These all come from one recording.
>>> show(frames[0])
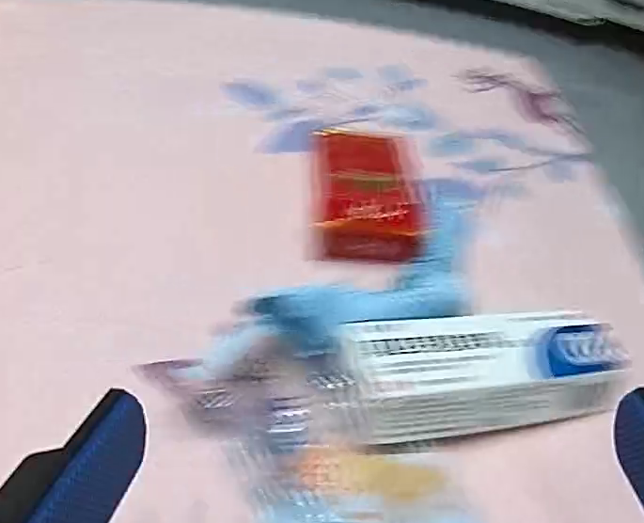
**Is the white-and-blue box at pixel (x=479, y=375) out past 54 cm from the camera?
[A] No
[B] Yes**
A

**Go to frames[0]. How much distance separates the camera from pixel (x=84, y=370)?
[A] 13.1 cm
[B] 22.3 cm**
B

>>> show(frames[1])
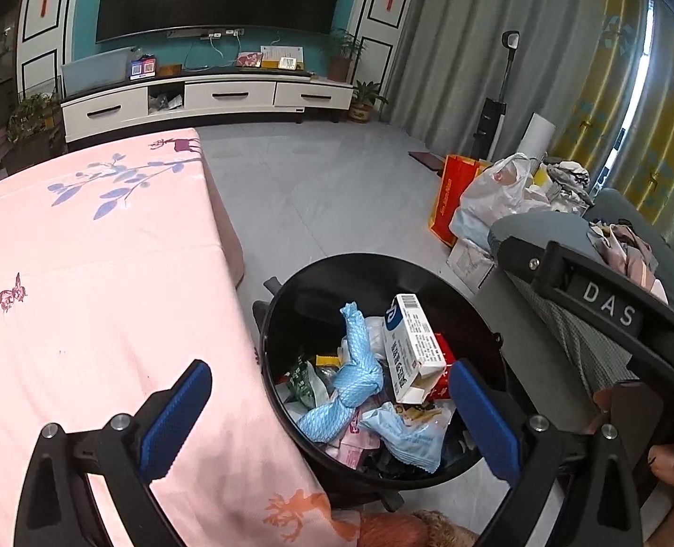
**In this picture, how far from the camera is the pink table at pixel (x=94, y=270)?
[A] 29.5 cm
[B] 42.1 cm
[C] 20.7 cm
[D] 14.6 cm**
C

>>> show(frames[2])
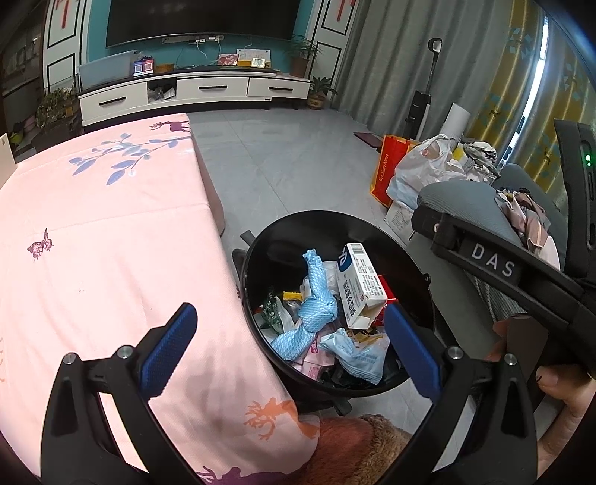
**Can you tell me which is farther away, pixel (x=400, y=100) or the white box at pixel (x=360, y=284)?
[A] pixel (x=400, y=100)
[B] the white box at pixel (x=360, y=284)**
A

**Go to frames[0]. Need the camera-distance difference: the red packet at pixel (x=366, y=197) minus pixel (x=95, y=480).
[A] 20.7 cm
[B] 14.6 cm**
A

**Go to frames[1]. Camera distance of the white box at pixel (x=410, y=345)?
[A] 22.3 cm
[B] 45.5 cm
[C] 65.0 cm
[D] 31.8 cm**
A

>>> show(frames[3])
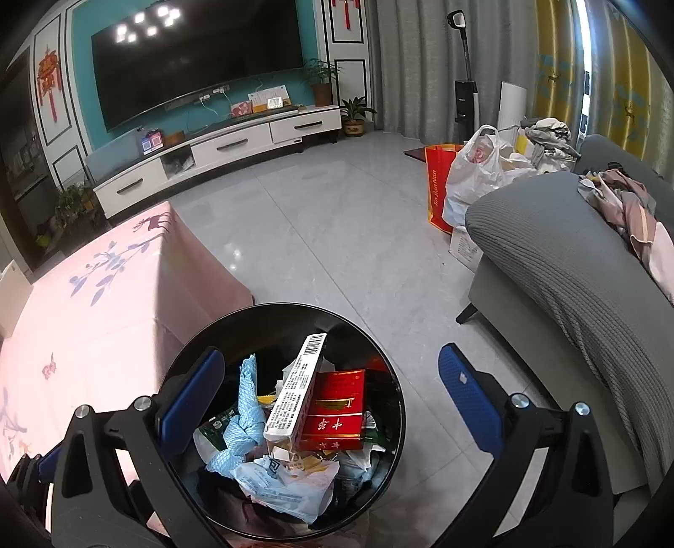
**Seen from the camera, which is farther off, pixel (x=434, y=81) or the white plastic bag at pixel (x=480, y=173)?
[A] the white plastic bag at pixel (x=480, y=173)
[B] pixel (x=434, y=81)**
B

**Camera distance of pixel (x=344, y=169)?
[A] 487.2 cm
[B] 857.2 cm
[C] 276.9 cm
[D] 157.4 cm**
D

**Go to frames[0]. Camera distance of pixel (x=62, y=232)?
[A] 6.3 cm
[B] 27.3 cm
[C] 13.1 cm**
B

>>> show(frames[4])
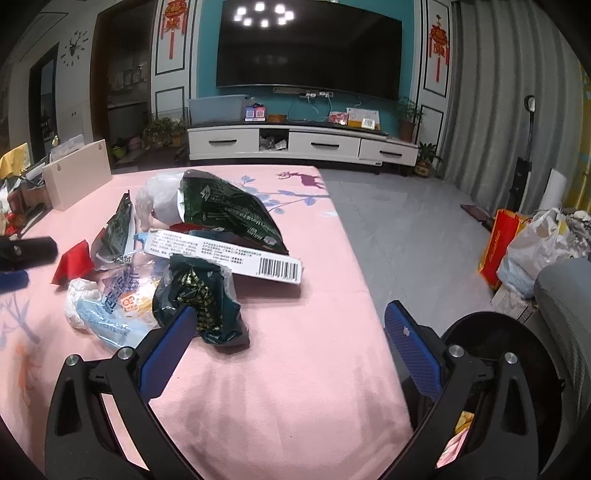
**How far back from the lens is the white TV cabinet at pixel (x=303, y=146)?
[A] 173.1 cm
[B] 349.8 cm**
A

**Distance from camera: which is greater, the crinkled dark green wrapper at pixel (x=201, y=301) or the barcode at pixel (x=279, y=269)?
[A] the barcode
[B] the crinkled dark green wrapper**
A

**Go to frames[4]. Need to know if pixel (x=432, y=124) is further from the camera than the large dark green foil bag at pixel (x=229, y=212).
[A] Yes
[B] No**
A

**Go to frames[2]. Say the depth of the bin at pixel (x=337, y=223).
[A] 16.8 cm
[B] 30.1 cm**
B

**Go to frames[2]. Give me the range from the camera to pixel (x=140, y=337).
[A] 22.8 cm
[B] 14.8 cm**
B

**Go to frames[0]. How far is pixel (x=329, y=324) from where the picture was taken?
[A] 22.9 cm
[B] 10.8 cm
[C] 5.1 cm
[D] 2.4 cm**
A

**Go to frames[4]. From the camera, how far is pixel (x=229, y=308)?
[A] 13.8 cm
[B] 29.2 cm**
A

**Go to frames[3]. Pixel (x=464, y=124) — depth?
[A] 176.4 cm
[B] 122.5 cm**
B

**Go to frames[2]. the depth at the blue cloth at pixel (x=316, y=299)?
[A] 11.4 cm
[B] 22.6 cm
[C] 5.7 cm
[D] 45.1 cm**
B

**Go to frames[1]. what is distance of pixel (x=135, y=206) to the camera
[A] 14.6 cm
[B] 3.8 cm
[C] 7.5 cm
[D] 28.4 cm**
D

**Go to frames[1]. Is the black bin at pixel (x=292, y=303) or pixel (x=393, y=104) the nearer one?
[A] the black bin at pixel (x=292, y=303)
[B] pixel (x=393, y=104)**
A

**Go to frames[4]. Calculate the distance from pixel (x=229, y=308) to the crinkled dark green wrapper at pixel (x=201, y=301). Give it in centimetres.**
1.9 cm

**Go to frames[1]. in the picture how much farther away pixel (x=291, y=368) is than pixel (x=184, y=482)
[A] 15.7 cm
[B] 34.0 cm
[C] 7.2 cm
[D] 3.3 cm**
A

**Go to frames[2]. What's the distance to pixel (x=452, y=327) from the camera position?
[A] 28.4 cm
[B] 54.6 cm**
B

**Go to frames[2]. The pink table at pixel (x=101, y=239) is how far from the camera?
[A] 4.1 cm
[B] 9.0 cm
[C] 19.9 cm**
C

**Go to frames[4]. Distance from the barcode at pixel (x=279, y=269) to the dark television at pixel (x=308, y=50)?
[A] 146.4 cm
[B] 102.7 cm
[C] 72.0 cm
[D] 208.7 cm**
D

